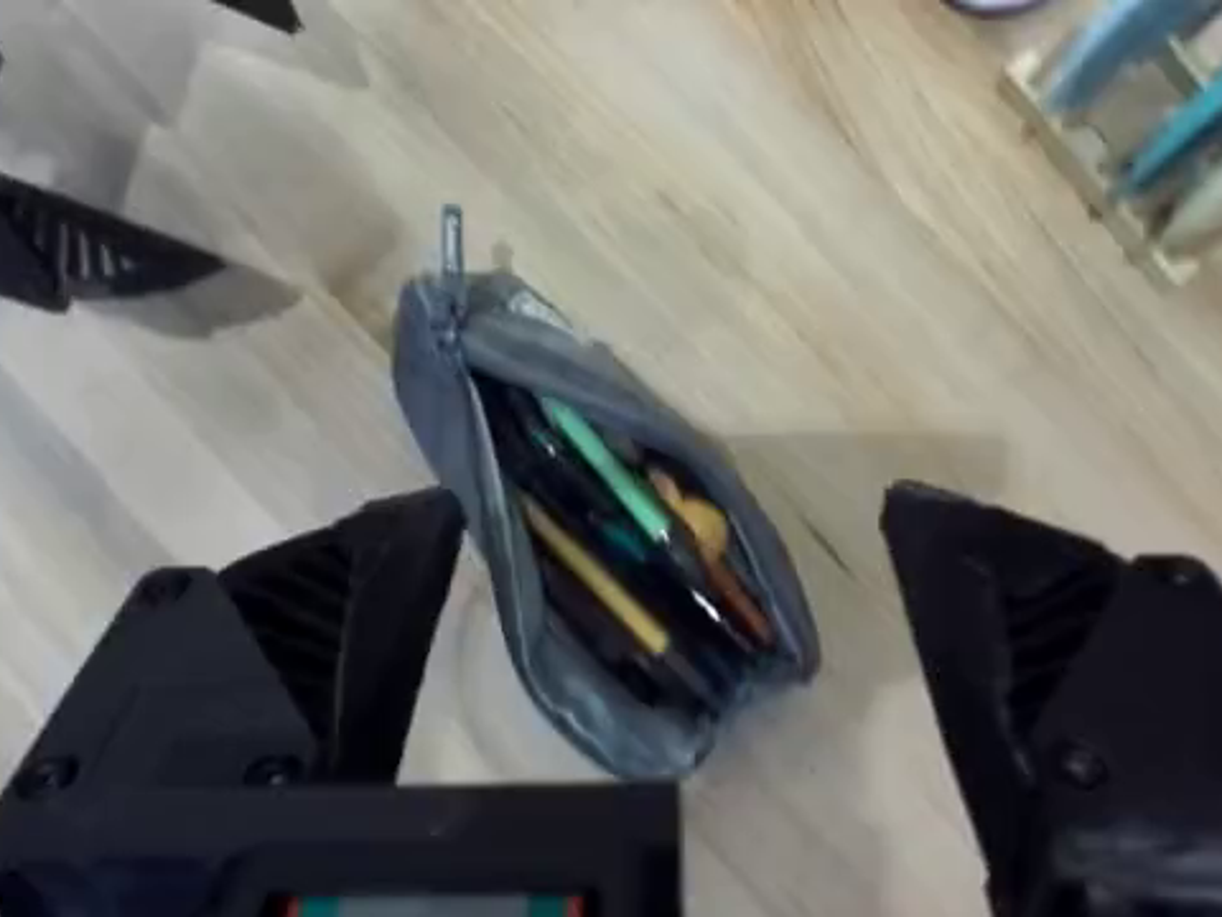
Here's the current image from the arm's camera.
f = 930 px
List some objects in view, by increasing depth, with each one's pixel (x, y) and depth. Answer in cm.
gray pencil case: [456, 334]; 34.5 cm
green pen: [642, 505]; 38.8 cm
yellow pencil: [591, 574]; 39.2 cm

